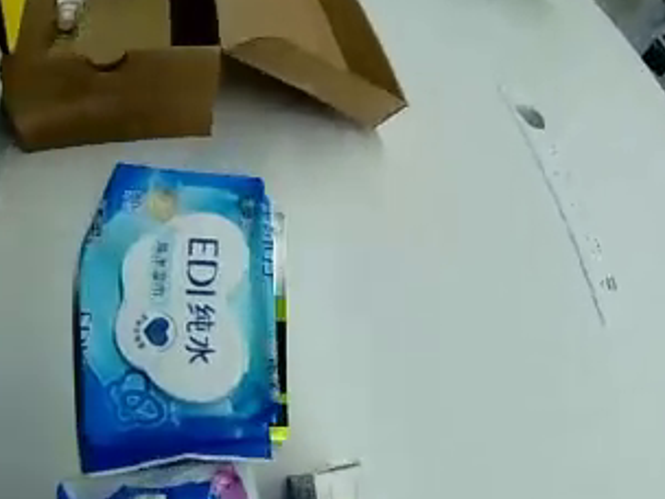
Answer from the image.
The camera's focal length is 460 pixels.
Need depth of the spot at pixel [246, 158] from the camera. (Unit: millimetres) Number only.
354
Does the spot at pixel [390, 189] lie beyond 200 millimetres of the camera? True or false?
true
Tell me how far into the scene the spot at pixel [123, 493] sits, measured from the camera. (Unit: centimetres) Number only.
17.7
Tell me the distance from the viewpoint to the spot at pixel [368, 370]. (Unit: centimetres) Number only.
30.0
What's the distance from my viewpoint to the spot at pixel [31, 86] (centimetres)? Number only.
24.8
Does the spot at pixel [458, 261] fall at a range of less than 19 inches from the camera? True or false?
true
